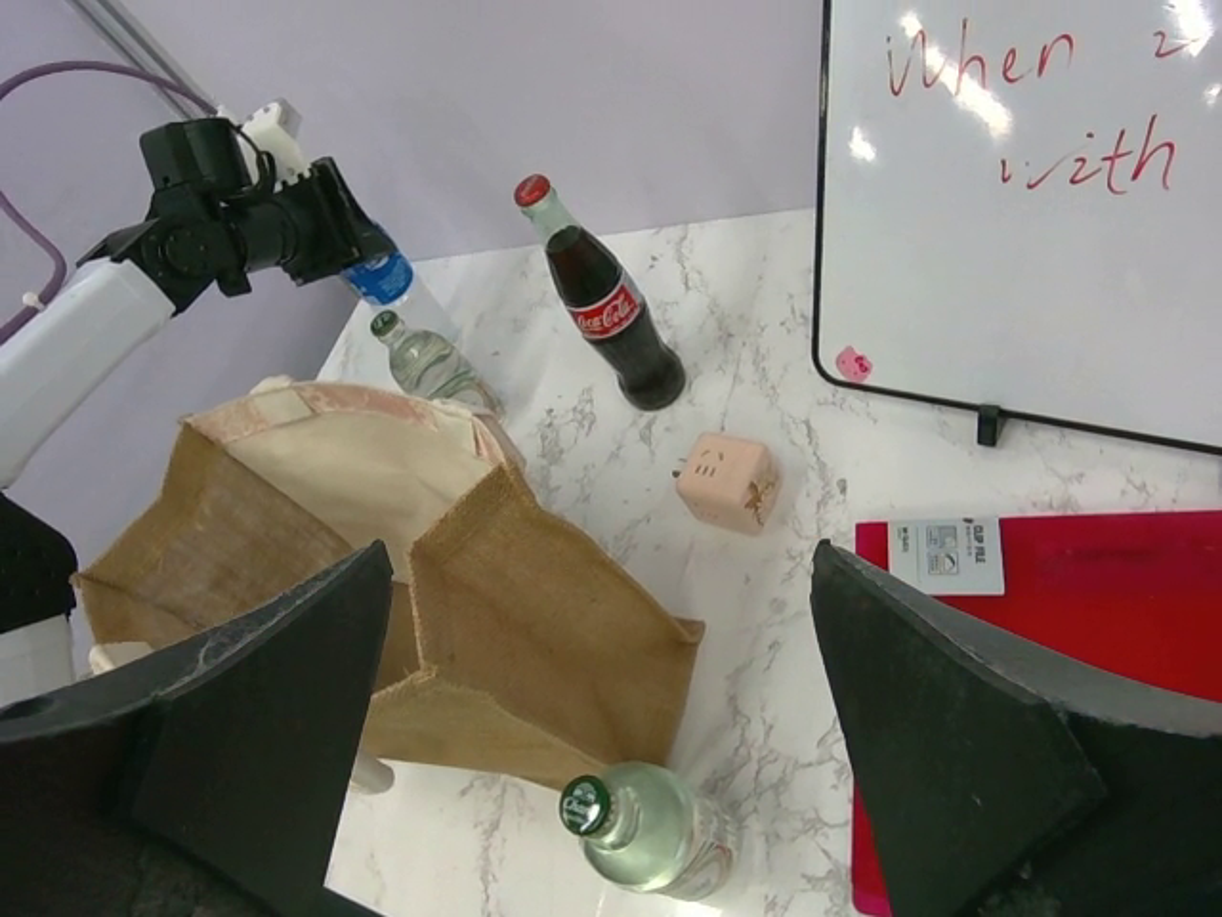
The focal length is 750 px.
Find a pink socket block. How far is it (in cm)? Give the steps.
Position in the image: (728, 486)
Edges: (684, 470), (776, 495)
Apparent size = sqrt((776 - 684)**2 + (495 - 470)**2) = 95 px
Real size ~ 7.4 cm
Distance from the camera = focal length * real size / apparent size = 750 * 7.4 / 95 = 58.4 cm
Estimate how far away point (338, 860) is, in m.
0.591
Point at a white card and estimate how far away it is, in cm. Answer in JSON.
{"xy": [940, 554], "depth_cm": 50.1}
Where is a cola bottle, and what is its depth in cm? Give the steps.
Position in the image: (608, 310)
Edges: (568, 310), (625, 272)
Apparent size = sqrt((625 - 568)**2 + (310 - 272)**2) = 69 px
Real size ~ 5.4 cm
Distance from the camera = focal length * real size / apparent size = 750 * 5.4 / 69 = 58.7 cm
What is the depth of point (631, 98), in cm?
70.4
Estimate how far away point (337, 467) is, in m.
0.570
